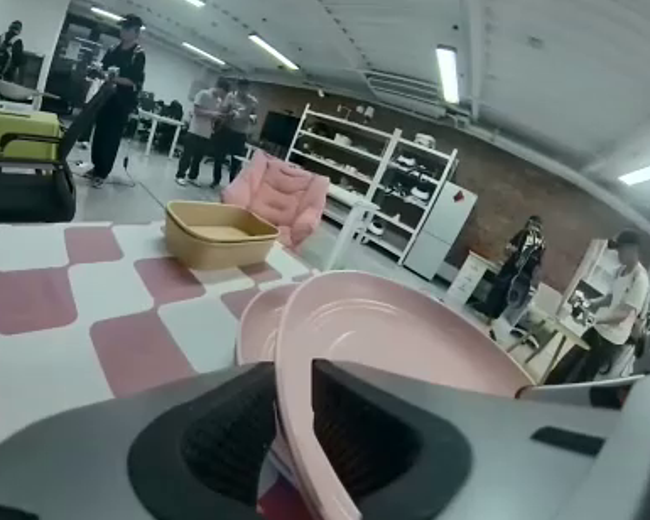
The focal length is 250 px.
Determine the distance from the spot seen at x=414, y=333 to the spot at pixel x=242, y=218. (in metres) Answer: 0.34 m
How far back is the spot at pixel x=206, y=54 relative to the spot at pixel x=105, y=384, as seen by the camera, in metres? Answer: 4.09 m
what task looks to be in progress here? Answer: picking up a plate
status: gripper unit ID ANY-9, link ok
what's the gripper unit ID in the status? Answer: ANY-9
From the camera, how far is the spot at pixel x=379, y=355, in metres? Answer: 0.17 m
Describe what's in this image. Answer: A wrist-view shot of a gripper at pink dishes on a red and white checkered tabletop, with a tan container, a pink chair, shelves and several people in an office-like room behind.
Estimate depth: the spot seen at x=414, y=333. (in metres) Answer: 0.21 m
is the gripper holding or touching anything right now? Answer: It has the rim of a pink plate between its jaws.
